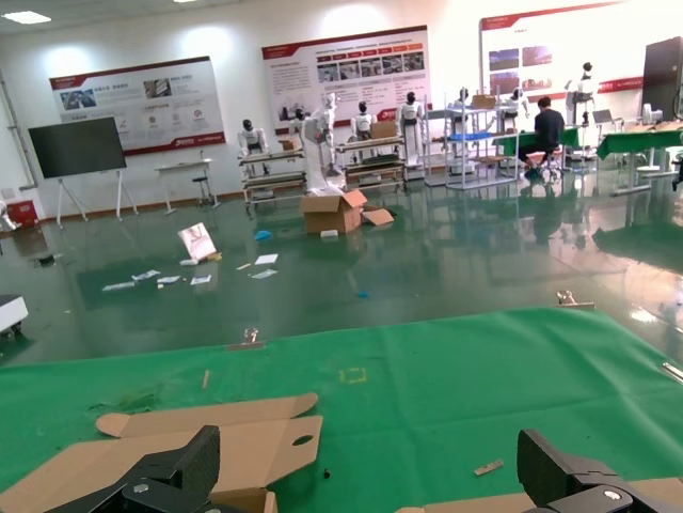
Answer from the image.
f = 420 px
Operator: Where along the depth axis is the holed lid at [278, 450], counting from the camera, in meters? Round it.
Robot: 0.46
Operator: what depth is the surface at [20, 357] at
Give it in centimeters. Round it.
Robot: 253
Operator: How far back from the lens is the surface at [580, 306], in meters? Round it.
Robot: 0.74
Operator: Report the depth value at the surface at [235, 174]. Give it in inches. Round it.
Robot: 273
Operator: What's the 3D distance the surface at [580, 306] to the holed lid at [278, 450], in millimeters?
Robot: 580
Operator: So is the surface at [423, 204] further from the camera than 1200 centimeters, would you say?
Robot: No
